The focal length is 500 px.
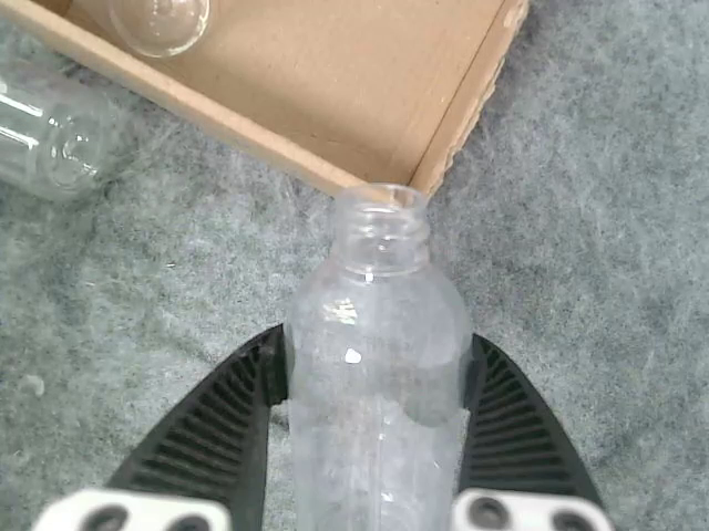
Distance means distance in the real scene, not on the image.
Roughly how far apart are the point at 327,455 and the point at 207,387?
38 mm

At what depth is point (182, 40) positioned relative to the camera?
0.202m

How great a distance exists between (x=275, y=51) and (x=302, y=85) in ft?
0.058

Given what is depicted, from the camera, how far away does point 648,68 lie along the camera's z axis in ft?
0.698

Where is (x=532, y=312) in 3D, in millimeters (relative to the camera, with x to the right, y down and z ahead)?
(71, 20, 212)

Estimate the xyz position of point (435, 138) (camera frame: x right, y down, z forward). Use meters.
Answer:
(0.028, -0.050, 0.197)

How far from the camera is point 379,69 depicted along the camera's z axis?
20.5cm

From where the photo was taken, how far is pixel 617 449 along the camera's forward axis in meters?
0.213

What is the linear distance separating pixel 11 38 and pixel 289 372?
0.188m

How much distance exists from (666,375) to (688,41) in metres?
0.143

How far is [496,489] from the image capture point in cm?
8.4

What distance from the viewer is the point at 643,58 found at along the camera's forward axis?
0.213m

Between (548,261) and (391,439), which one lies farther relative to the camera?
(548,261)

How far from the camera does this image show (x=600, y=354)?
0.213 m

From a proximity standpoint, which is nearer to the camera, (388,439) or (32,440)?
(388,439)

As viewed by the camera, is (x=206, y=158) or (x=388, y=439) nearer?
(x=388, y=439)

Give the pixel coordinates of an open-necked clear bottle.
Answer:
(377, 387)

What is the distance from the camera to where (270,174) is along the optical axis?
204 millimetres
